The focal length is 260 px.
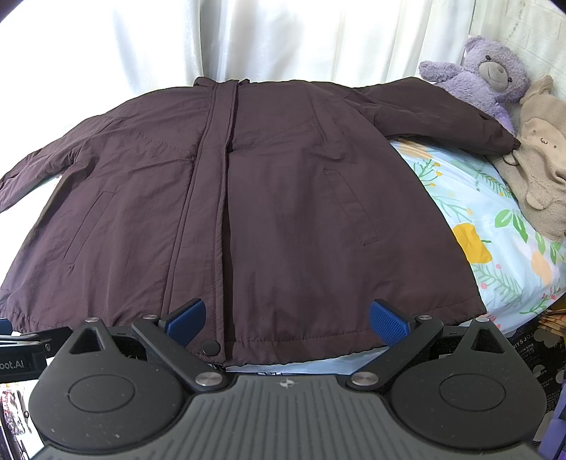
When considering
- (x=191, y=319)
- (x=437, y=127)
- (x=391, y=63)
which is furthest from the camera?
(x=391, y=63)

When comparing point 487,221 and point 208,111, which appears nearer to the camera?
point 487,221

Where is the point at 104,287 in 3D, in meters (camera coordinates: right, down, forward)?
(-0.208, 0.044, 0.246)

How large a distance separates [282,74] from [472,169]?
498 mm

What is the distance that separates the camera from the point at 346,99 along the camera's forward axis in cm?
48.4

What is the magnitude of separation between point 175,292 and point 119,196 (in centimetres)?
20.2

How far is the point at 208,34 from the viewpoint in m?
0.465

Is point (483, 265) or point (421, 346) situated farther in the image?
point (483, 265)

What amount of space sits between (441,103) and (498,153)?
155mm

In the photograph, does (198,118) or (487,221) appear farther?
(198,118)

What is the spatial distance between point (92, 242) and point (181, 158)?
189mm

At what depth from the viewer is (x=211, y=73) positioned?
55.9 centimetres

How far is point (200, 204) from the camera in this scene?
31.7 centimetres

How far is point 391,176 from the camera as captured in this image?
350 mm

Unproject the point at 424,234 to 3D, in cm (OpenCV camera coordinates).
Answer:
(16.7, -1.8, 29.1)

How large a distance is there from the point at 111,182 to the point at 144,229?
14.3 centimetres

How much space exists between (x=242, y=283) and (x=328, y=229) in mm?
114

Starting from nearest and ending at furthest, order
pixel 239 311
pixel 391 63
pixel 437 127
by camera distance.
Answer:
pixel 239 311, pixel 437 127, pixel 391 63

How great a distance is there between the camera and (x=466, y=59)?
42.3 cm

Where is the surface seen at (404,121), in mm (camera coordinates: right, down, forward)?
(209, -229, 401)

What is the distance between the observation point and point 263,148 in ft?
1.271

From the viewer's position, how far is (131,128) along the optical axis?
1.398ft

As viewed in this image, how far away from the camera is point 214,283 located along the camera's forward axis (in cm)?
25.4
